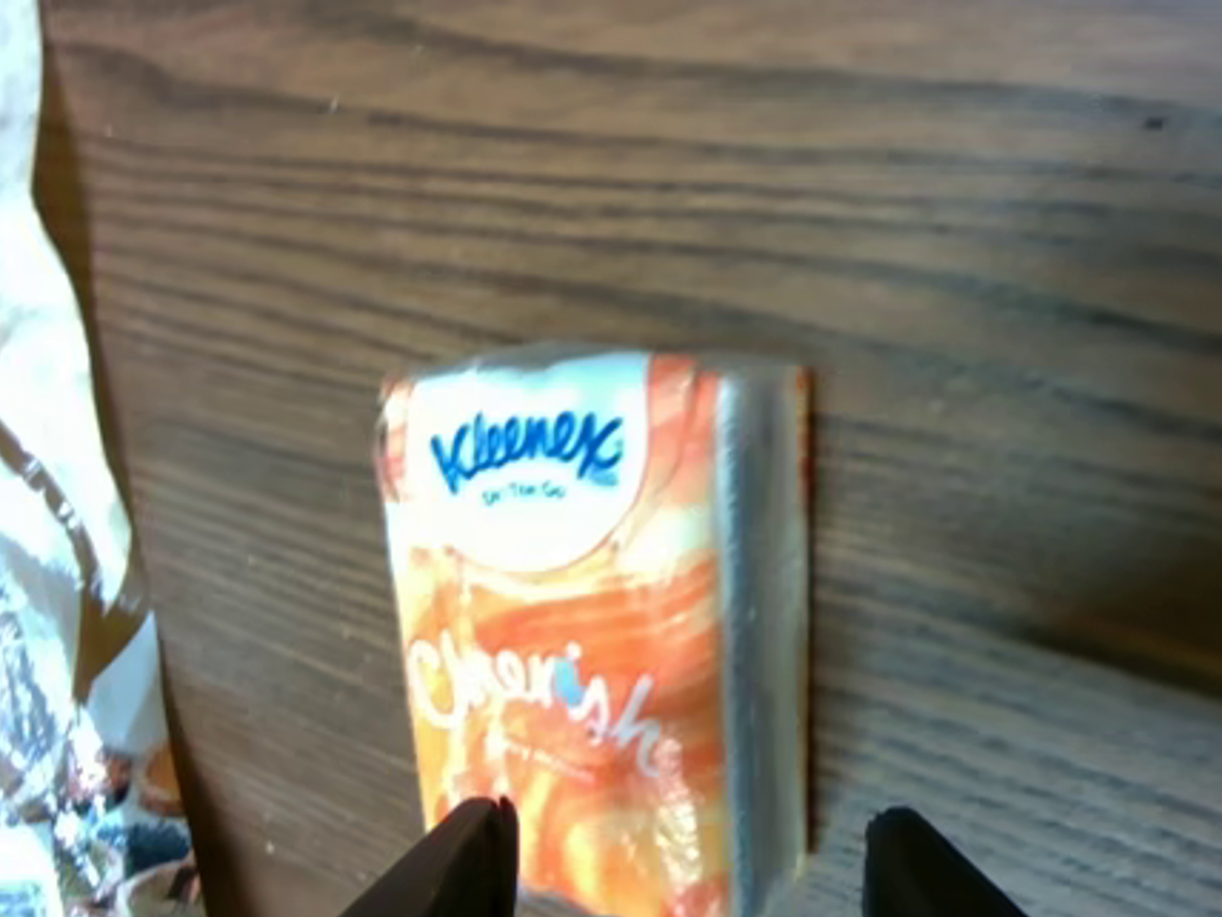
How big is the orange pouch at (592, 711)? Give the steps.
Real size ≈ 7.3 cm
Edges: (592, 352), (592, 912)
Size in pixels = 912 - 352 = 560 px
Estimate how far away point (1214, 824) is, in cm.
11.1
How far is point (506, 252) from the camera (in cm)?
13.9
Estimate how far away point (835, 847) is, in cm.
13.5
